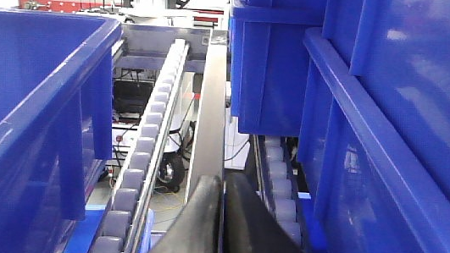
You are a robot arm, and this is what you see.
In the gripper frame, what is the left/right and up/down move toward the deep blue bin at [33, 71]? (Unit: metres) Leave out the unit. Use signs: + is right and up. -0.207, -0.067
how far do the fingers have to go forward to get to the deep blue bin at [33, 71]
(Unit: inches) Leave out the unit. 13.8
